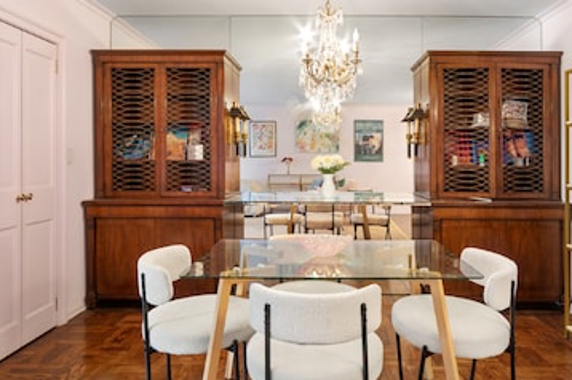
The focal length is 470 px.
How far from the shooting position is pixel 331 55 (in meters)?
2.98

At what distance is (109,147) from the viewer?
4.13 meters

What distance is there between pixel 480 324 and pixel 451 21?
310 cm

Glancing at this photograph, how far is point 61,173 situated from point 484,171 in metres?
3.43

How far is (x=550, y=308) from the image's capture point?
12.7 feet

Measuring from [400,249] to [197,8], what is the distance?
112 inches

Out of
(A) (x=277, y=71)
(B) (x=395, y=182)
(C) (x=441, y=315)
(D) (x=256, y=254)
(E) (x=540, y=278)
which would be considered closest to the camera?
(C) (x=441, y=315)

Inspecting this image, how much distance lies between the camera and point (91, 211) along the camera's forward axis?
158 inches

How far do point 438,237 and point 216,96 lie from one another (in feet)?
7.22

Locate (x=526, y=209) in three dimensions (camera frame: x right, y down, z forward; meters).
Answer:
(1.99, 0.16, 3.76)

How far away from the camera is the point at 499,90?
384cm

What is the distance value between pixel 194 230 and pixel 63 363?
1.30 meters

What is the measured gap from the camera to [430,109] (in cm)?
392

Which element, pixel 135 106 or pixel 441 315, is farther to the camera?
pixel 135 106

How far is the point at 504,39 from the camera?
464 cm

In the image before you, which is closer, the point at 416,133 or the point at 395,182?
the point at 416,133

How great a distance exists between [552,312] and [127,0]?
442cm

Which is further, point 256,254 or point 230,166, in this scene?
point 230,166

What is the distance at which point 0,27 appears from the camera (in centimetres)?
300

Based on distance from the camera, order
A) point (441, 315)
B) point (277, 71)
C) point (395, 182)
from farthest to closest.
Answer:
point (395, 182), point (277, 71), point (441, 315)

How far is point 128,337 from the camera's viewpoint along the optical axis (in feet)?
11.4

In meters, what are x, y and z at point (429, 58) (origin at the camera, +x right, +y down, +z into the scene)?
(1.24, -1.14, 3.89)

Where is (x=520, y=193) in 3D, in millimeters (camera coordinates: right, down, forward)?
(2022, 29, 3906)
